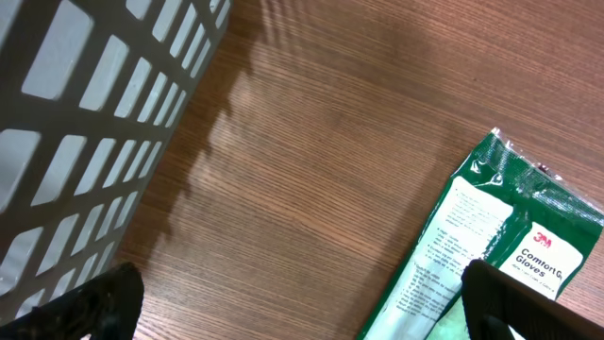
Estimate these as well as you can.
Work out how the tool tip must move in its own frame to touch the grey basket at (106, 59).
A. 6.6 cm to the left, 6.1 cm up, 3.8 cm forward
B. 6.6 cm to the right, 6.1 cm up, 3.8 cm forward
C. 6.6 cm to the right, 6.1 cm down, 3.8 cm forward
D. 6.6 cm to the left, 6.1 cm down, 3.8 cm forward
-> A
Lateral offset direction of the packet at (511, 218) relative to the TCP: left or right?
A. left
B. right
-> B
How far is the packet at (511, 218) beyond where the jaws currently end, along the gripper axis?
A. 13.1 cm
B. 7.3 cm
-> A
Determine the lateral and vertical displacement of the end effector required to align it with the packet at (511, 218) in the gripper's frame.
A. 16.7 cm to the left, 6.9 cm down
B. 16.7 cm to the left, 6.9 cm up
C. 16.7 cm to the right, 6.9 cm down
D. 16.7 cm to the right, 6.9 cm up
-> C
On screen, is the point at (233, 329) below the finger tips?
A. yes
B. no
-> A
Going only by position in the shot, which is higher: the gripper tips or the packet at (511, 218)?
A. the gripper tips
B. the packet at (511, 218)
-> B
